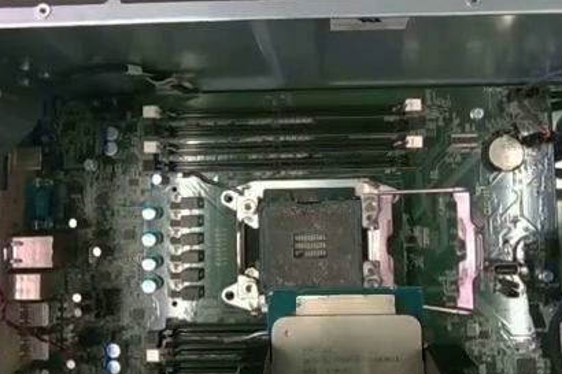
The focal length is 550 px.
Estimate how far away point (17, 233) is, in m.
0.30
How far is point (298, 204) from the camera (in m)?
0.31
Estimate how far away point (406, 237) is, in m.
0.31
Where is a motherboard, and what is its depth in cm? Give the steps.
Location: (178, 207)
Edges: (10, 261), (554, 250)
Size in the image = √((554 - 10)² + (261 - 250)²) = 544 px
Real size ≈ 30.0 cm
Distance from the camera = focal length × real size / size in the image = 550 × 30.0 / 544 = 30.3 cm
